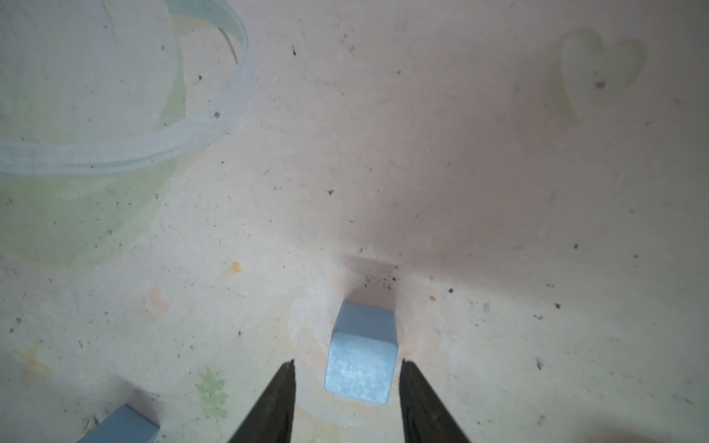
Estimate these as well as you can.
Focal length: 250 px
What's the remaining forward stroke to the light blue cube at (x=363, y=343)? Use centimeters.
Answer:
around 1.5 centimeters
